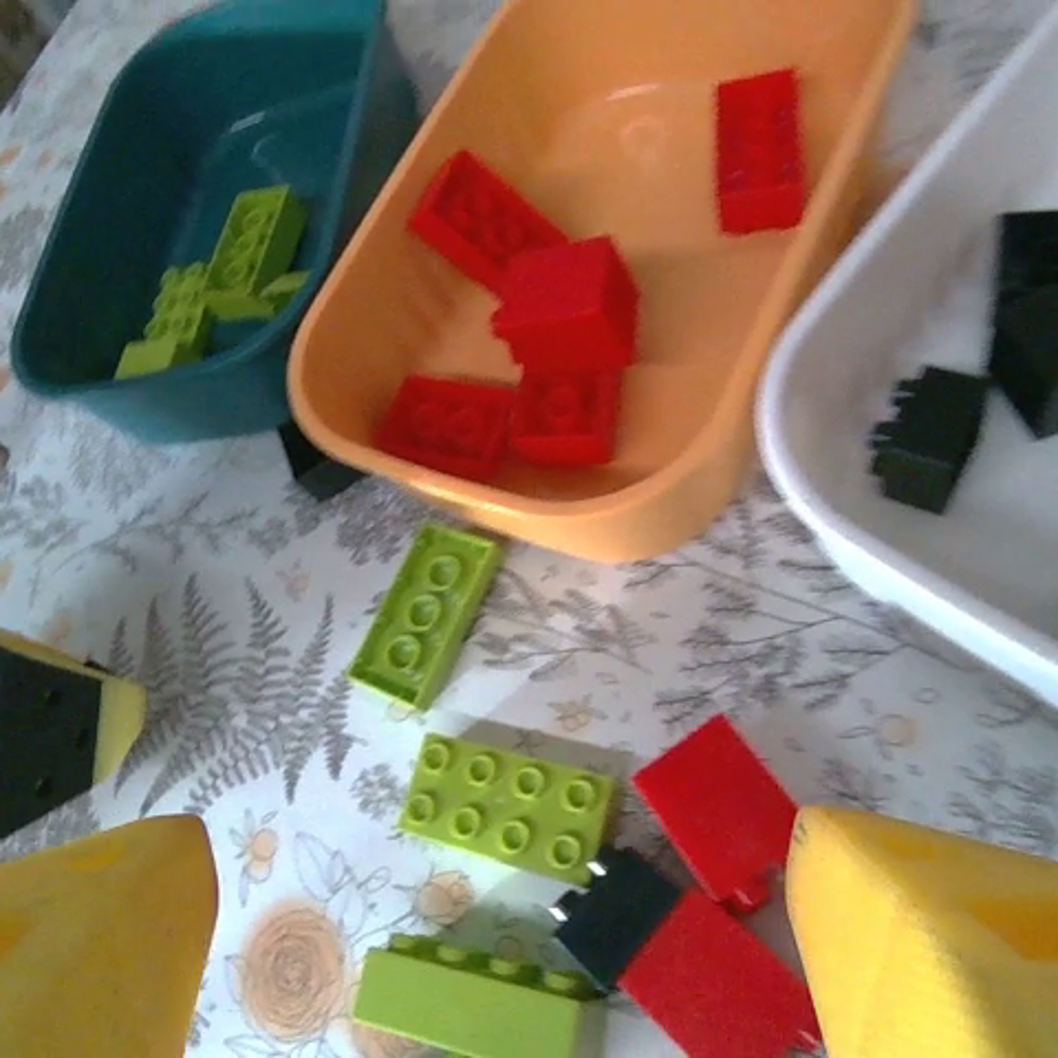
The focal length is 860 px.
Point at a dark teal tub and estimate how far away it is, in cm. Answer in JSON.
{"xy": [256, 93], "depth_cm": 47.8}
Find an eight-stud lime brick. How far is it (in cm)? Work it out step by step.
Pixel: (261, 232)
Opposite edges: (229, 319), (278, 187)
Size in the image = sqrt((278 - 229)^2 + (319 - 187)^2) = 141 px
Actual size ≈ 7.2 cm
Depth = focal length * actual size / size in the image = 860 * 7.2 / 141 = 43.9 cm
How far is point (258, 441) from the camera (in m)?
0.389
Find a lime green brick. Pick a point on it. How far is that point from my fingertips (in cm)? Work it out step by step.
Where the fingertips would meet: at (502, 856), depth ≈ 9.3 cm
Lime green brick: at (532, 814), depth ≈ 25.3 cm
Forward = object depth - fingertip depth = 25.3 - 9.3 = 16.0 cm
Right of the fingertips ≈ 1.1 cm
Down from the fingertips ≈ 4.9 cm
Straight-line distance = sqrt(forward^2 + right^2 + down^2) = sqrt(16.0^2 + 1.1^2 + 4.9^2) = 16.8 cm
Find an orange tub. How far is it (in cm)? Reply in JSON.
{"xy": [585, 100], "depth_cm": 38.6}
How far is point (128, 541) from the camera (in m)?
0.393
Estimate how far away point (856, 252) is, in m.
0.240
